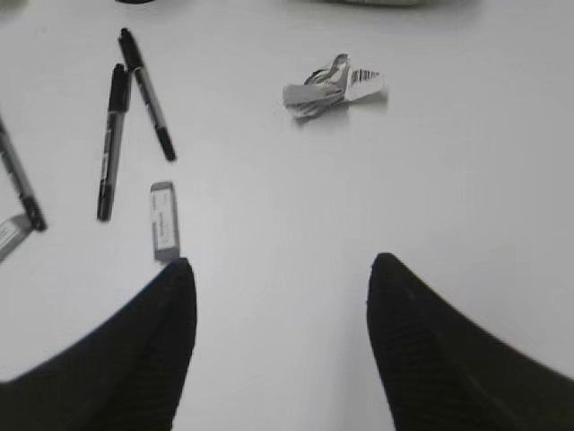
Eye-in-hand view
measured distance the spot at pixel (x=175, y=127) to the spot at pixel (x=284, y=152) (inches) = 3.6
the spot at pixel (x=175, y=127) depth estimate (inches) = 14.0
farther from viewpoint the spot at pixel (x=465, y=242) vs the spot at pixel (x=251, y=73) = spot at pixel (x=251, y=73)
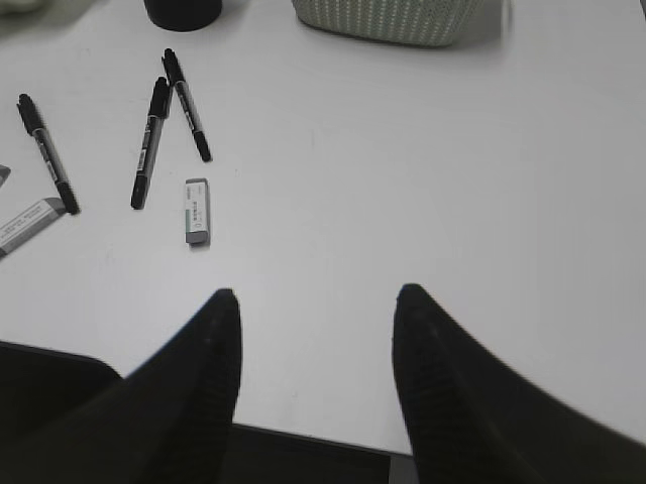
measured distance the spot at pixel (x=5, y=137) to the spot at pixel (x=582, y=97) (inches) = 19.4
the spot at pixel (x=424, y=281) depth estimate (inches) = 13.8
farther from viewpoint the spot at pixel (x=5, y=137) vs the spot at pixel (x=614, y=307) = spot at pixel (x=5, y=137)
